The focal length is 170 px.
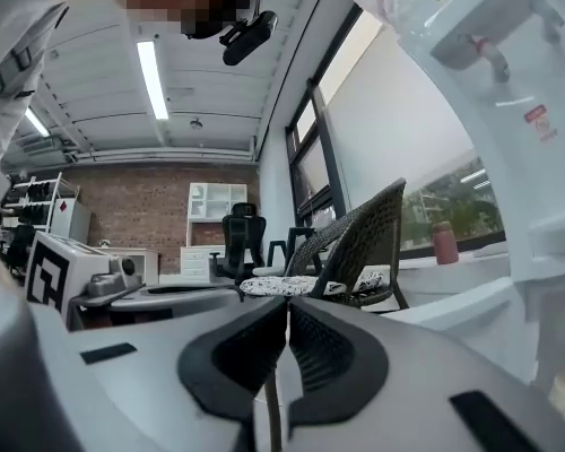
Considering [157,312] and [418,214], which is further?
[418,214]

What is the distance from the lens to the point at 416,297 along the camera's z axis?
0.494m

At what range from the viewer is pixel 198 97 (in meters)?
2.055

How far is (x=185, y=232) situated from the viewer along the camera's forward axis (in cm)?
282.8

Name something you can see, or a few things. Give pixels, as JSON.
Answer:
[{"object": "dispenser", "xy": [546, 157]}]

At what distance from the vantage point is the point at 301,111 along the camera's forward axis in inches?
86.04

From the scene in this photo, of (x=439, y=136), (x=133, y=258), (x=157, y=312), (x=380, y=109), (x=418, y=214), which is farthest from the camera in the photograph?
(x=133, y=258)

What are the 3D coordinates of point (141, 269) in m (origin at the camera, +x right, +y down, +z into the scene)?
(-2.043, 0.655, 2.073)

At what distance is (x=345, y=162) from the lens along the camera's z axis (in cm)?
138.4

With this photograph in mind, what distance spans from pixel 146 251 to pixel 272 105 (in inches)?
112.85

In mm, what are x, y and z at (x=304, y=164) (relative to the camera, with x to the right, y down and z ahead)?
(303, -854, 2255)

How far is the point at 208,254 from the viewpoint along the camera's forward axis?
2282mm

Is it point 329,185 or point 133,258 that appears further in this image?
point 133,258

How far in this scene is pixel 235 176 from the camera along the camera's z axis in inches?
131.15

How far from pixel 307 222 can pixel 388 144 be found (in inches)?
55.44

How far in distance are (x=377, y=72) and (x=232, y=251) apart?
2.080 metres

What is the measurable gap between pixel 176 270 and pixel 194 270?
77.8cm

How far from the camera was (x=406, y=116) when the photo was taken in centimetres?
76.6
